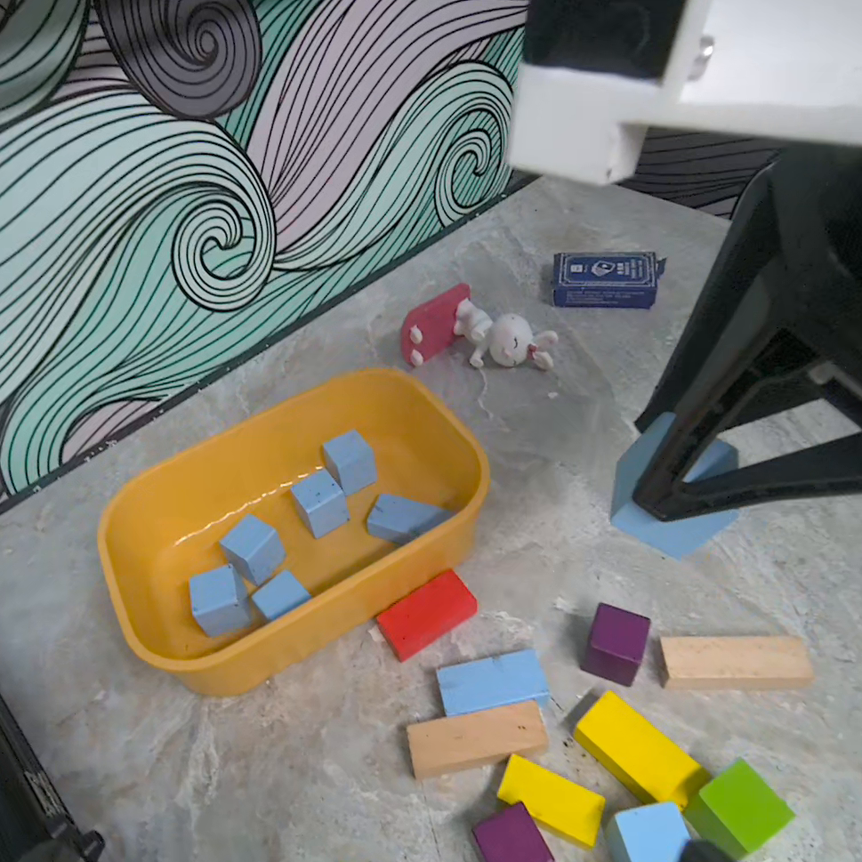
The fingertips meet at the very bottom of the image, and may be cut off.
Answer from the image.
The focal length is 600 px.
<question>What's the approach distance from the fingertips to the long blue brick near (491, 680)?</question>
<answer>21.1 cm</answer>
<question>What is the distance that the fingertips are from the blue cube near (647, 841)?</question>
<answer>23.9 cm</answer>
<question>The long blue brick near (491, 680), relative to the gripper: left side or right side?</question>
<answer>Right</answer>
